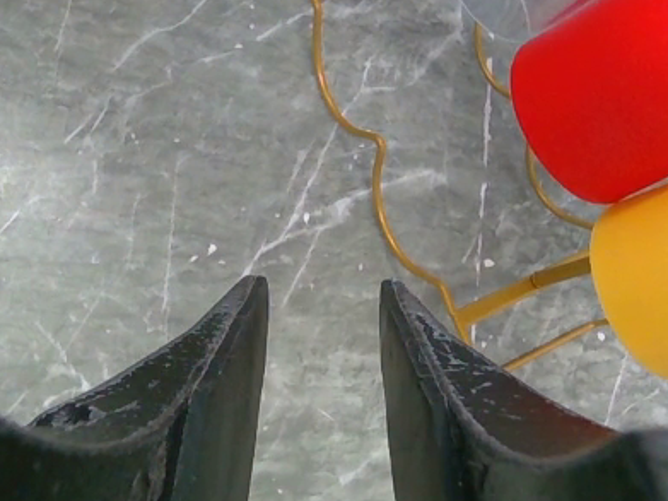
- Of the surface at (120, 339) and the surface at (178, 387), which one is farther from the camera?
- The surface at (120, 339)
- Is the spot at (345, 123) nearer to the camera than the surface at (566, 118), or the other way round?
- The surface at (566, 118)
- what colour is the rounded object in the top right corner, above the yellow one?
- It's bright red.
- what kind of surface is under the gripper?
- It's a grey, marble-look surface with white veins.
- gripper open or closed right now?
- Open, with nothing between the fingers.
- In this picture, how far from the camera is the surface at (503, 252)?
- About 49.6 cm
